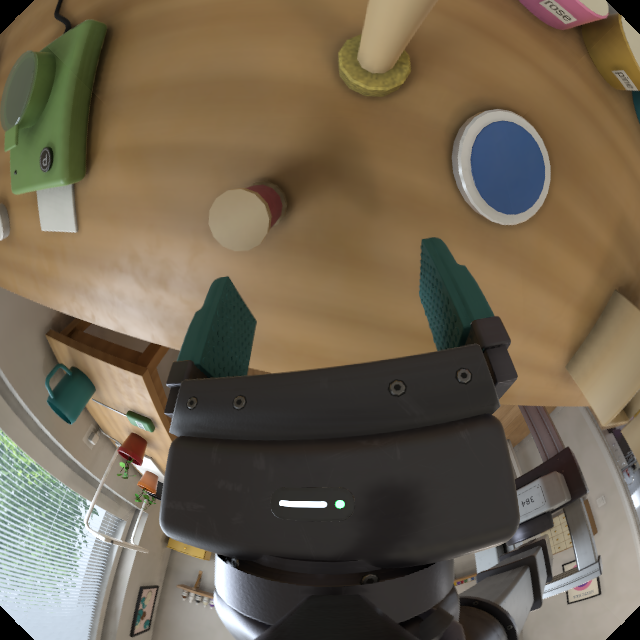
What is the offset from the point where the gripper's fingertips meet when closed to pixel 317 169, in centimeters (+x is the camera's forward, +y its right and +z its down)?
(0.9, -0.6, -7.3)

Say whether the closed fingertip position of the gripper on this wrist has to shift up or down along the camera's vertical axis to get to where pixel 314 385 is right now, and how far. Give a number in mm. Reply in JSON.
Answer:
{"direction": "down", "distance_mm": 36}

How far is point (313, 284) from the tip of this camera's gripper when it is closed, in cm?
5.6

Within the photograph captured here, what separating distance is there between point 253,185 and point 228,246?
0.050 meters

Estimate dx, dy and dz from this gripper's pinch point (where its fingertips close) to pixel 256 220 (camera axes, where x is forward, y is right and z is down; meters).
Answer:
(-0.016, -0.034, -0.029)

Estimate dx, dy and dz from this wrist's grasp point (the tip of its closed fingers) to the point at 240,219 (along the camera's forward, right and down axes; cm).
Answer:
(-1.6, -4.2, -3.0)

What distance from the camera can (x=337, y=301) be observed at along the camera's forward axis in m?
0.192

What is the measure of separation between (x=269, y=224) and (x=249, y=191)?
1.9 cm

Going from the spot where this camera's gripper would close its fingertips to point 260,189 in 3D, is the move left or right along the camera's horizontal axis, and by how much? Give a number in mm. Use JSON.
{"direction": "left", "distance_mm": 36}

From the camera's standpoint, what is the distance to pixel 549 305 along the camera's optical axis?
17.6cm

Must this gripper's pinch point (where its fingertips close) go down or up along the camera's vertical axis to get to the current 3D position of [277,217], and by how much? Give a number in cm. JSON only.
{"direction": "up", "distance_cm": 4.1}

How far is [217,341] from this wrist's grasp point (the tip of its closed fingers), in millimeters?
61

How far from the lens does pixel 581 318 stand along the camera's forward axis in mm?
179

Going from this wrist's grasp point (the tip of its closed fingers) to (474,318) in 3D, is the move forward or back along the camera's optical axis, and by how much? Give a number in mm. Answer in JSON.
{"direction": "back", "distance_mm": 56}

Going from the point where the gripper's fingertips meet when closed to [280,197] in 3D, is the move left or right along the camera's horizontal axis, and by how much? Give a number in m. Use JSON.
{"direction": "left", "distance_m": 0.028}

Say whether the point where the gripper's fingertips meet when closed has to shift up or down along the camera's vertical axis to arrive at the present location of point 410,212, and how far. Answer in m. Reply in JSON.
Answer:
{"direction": "up", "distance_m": 0.051}

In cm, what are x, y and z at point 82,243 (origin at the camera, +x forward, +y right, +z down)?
(16.8, -23.1, -7.5)

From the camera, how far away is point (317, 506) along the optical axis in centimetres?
4.5

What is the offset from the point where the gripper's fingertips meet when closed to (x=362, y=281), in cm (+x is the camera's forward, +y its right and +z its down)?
(5.1, 2.6, -0.9)

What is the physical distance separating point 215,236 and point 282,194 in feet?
0.173
